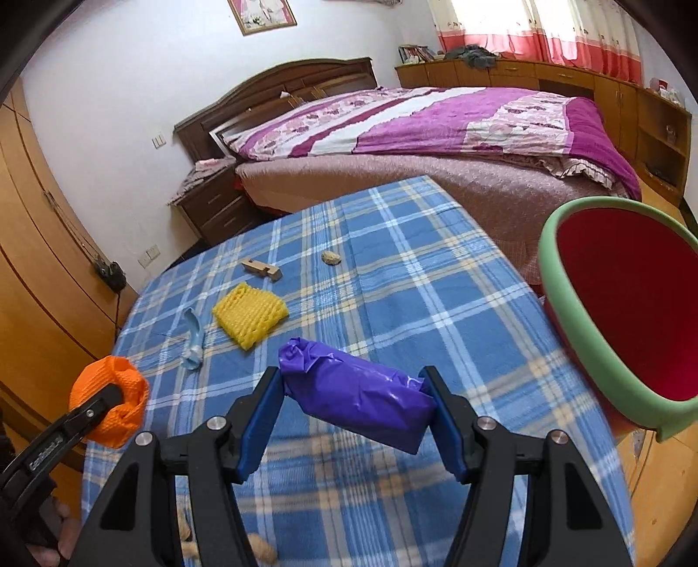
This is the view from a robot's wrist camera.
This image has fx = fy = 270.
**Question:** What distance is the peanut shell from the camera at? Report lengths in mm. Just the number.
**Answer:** 277

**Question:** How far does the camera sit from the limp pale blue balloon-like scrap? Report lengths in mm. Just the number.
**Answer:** 251

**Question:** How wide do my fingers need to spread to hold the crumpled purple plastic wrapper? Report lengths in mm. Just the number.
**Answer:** 31

